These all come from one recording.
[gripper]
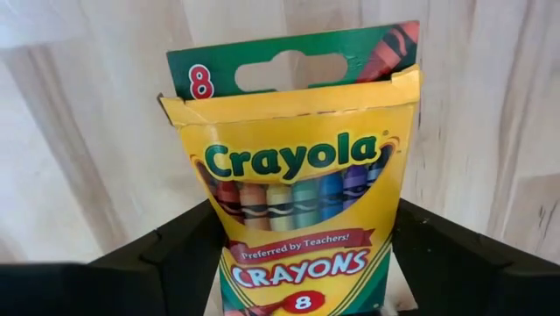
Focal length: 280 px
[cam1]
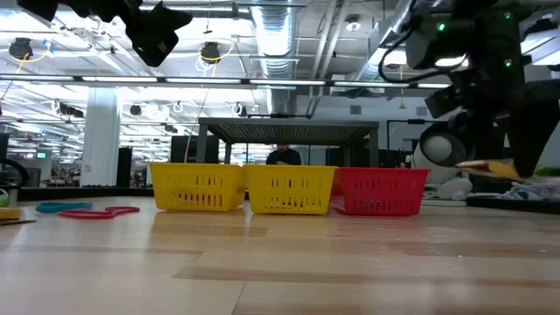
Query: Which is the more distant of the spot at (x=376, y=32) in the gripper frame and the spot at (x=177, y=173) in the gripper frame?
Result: the spot at (x=177, y=173) in the gripper frame
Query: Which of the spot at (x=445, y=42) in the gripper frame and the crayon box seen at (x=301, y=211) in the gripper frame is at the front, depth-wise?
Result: the crayon box seen at (x=301, y=211) in the gripper frame
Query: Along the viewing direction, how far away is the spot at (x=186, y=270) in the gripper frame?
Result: 7.1 cm
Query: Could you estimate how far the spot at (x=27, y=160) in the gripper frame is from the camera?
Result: 15.0 cm
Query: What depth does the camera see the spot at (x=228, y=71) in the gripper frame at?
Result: 7.5 cm
